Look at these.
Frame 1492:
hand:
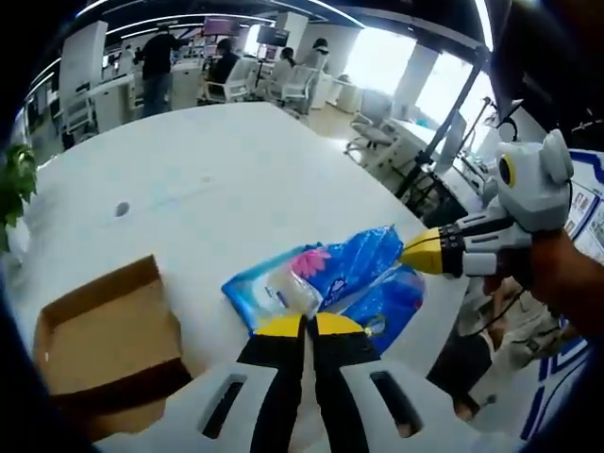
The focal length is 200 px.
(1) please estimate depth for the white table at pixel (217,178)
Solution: roughly 418 mm
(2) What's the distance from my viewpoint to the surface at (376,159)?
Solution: roughly 2437 mm
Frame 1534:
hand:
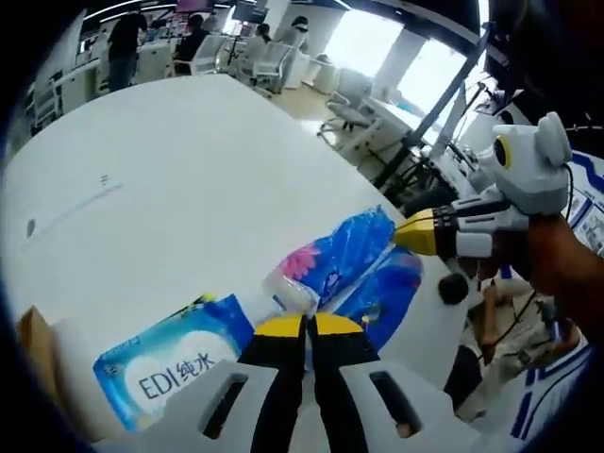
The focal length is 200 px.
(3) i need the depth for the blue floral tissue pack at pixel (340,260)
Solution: roughly 130 mm
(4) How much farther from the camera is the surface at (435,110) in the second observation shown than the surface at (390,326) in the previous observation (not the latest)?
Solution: 333 mm
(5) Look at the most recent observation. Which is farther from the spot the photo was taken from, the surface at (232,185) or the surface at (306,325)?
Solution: the surface at (232,185)
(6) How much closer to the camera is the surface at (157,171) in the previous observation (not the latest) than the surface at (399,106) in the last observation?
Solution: 2544 mm
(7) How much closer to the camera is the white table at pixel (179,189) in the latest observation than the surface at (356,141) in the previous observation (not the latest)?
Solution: 2413 mm
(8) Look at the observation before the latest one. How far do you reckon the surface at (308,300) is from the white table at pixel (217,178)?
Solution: roughly 406 mm
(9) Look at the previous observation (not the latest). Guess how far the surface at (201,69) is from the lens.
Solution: roughly 1799 mm
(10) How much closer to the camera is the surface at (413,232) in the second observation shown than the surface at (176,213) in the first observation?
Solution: 172 mm
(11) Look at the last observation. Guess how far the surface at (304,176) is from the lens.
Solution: roughly 357 mm
